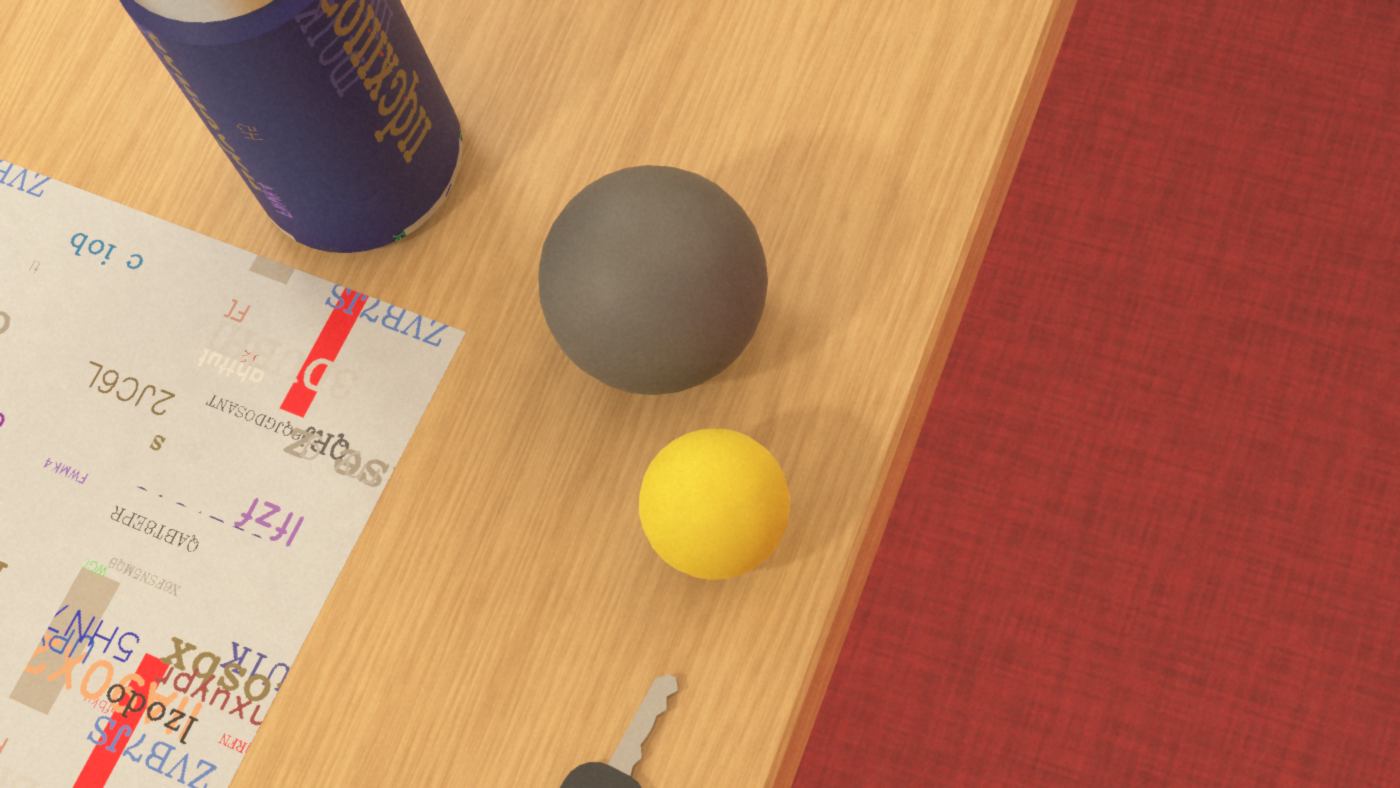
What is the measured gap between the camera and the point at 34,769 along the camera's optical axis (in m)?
0.667

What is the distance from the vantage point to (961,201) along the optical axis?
2.279 ft

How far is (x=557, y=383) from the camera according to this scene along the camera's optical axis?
69.1 cm

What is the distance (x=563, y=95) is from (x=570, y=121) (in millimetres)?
10

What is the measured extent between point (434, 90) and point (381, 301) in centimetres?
6.9

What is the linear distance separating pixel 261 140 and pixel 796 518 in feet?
0.617

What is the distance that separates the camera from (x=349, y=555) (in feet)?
2.227

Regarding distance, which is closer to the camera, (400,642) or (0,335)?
(400,642)

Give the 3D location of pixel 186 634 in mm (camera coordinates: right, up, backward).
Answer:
(-153, -71, -676)

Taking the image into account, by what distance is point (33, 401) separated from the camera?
2.347 feet

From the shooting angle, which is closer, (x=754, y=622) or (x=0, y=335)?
(x=754, y=622)

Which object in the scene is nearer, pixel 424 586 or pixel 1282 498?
pixel 424 586

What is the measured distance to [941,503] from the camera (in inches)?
64.38

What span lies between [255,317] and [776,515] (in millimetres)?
190

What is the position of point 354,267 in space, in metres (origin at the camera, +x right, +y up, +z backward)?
(-0.109, 0.040, -0.717)

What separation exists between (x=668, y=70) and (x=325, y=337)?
13.8 centimetres

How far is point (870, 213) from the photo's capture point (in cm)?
69.8

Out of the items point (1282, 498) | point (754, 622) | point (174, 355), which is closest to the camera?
point (754, 622)

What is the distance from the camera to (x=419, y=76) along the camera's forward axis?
26.54 inches

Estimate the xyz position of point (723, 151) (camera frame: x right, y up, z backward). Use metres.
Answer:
(0.007, 0.076, -0.714)

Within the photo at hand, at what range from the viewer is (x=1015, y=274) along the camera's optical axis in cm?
169.8

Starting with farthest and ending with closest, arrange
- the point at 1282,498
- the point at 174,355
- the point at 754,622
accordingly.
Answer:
the point at 1282,498
the point at 174,355
the point at 754,622

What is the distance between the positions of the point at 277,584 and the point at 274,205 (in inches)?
4.54
